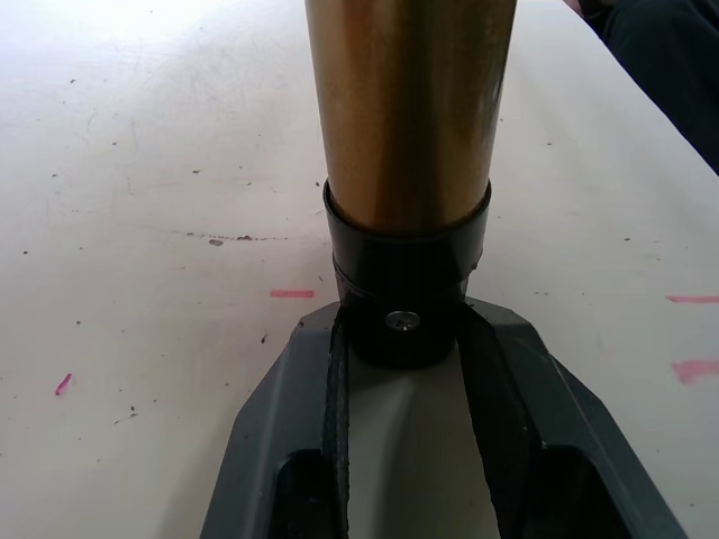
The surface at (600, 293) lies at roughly 11.5 centimeters from the camera.
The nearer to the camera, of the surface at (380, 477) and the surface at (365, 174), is the surface at (365, 174).
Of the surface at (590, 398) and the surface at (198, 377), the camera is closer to the surface at (590, 398).
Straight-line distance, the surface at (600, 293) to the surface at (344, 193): 8.1 centimeters.
